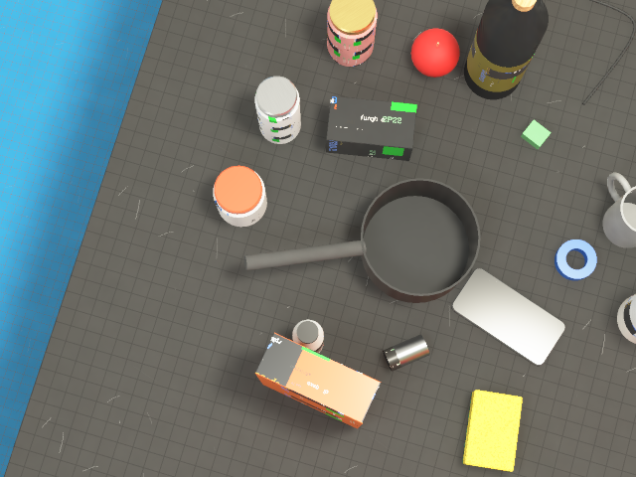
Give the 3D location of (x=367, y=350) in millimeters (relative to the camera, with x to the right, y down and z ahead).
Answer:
(72, 165, 1817)

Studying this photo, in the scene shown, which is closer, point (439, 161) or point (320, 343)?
point (320, 343)

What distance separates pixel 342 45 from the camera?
1803 millimetres

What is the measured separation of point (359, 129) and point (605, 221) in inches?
15.40

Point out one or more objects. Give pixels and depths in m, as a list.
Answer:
- jar (239, 196): 1.761 m
- battery (405, 353): 1.783 m

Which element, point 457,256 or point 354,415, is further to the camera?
point 457,256

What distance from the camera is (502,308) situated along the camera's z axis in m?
1.819

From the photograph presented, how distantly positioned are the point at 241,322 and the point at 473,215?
37.5cm

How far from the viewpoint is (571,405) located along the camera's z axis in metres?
1.801

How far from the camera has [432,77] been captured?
1.869 metres

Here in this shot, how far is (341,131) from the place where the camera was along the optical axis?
180.0cm

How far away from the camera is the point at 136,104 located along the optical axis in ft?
6.190

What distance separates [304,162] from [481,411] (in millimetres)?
455

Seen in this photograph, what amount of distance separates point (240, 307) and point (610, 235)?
557 mm

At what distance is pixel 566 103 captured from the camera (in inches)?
74.21

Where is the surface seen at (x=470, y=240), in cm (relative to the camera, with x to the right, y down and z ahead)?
(22.5, 0.4, 182.2)

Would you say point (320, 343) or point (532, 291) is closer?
point (320, 343)

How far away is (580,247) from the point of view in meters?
1.825
